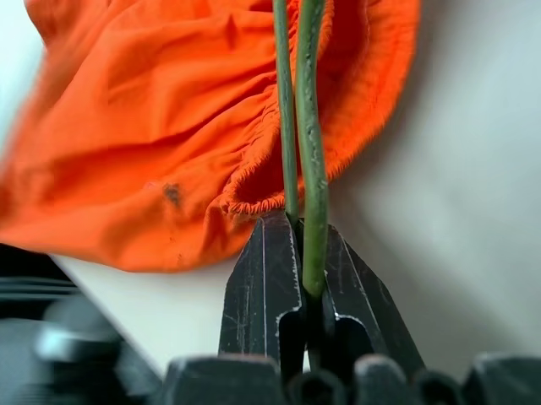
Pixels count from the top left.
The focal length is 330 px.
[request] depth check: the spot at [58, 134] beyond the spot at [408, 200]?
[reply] Yes.
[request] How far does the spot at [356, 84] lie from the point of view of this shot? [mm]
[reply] 101
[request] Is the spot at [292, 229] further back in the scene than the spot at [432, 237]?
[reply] No.
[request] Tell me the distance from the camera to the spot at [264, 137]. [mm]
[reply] 102
